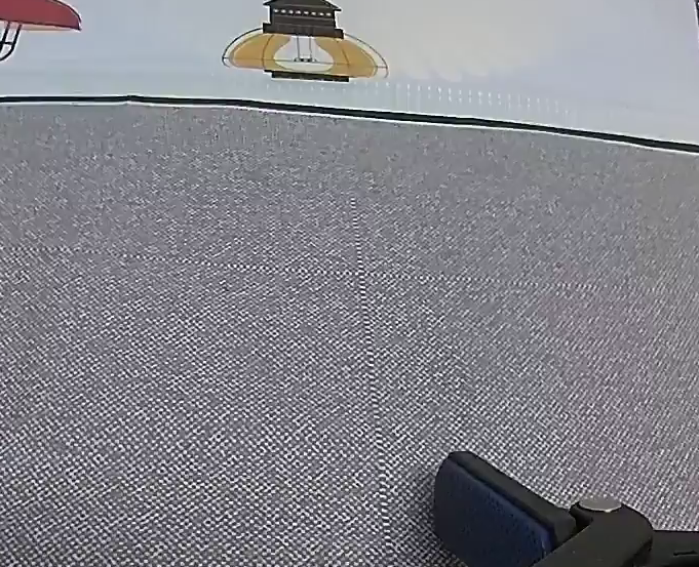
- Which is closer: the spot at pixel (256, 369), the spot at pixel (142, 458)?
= spot at pixel (142, 458)
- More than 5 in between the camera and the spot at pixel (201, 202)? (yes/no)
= yes
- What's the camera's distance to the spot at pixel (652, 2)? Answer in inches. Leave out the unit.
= 15.2
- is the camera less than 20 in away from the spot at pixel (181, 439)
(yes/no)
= yes
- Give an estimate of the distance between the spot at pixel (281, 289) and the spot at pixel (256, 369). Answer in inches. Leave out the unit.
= 1.2
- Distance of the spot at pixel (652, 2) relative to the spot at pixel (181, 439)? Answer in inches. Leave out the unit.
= 14.1
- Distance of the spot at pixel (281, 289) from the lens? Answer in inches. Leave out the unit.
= 8.1
